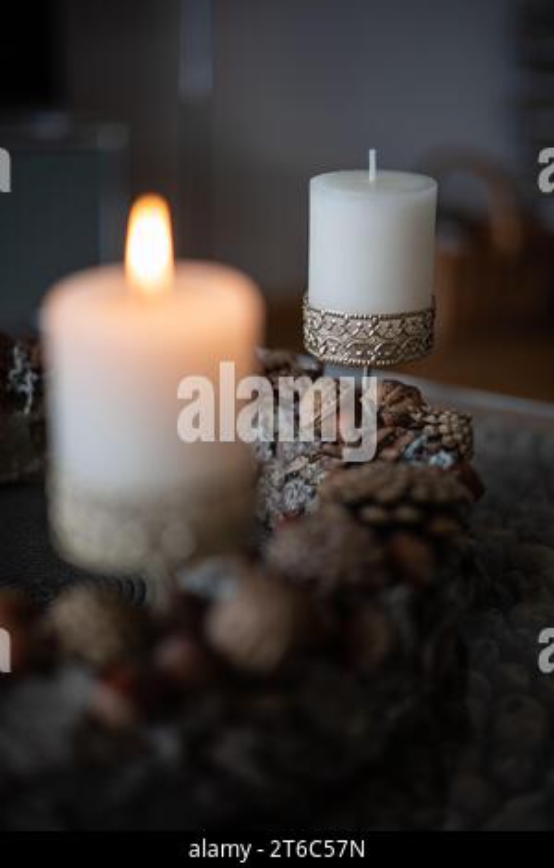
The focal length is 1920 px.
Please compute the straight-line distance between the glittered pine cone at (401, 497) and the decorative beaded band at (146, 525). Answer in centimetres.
10.1 cm
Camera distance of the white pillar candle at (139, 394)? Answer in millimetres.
581 mm
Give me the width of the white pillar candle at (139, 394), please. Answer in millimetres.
64 mm
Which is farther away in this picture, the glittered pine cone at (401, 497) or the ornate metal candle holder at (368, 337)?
The ornate metal candle holder
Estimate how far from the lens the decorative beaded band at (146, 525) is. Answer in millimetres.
600 mm
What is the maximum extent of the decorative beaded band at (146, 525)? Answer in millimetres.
63 mm
